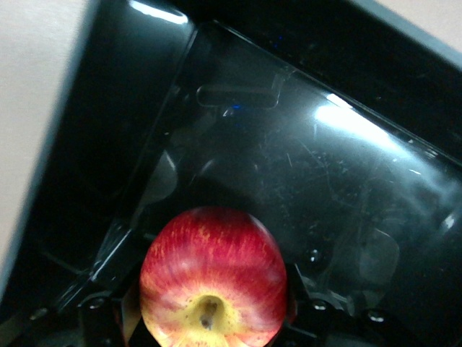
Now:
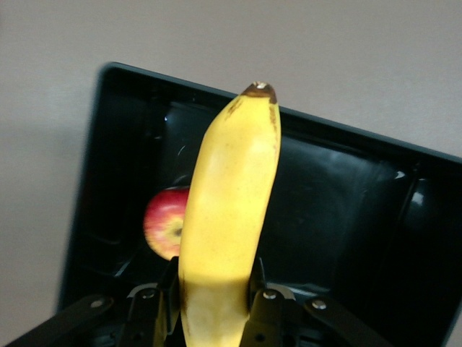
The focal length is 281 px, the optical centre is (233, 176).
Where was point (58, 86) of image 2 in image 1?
out of view
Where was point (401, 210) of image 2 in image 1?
out of view
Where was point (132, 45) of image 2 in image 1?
out of view
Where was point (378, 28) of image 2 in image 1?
out of view
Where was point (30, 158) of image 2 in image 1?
out of view
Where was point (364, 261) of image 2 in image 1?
[441, 329]
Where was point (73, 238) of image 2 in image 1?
[21, 255]
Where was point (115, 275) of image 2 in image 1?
[92, 276]
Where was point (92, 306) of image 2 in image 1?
on the gripper
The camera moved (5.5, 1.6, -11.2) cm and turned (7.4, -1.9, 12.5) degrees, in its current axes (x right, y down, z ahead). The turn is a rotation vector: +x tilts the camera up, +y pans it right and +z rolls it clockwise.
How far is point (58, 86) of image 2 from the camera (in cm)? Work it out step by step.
In image 1: out of view, so can't triangulate
Depth ≈ 30.0 cm
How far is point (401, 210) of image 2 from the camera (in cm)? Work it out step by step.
In image 1: out of view, so can't triangulate
Depth ≈ 30.8 cm
